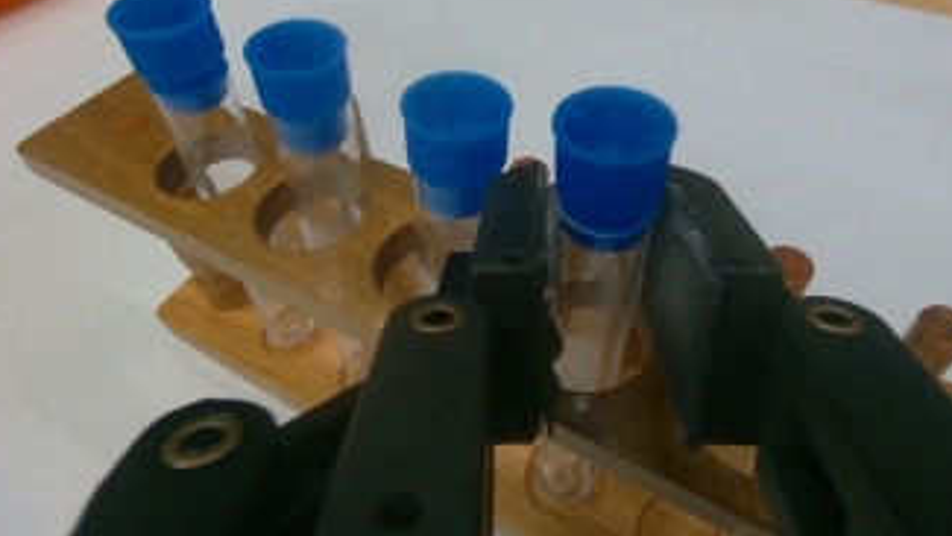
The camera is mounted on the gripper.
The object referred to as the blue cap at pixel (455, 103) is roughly 2 centimetres long.
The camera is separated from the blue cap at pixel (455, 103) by 8 centimetres.
